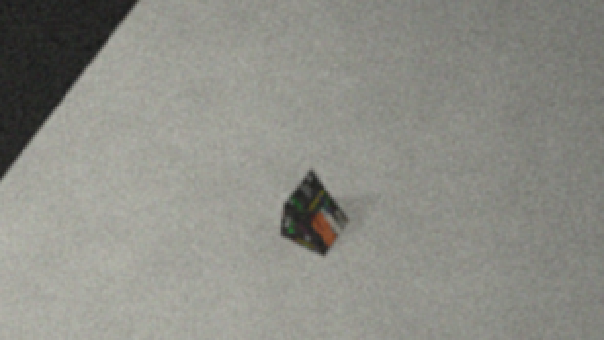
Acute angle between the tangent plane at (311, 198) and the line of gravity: 47 degrees
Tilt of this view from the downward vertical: 44 degrees
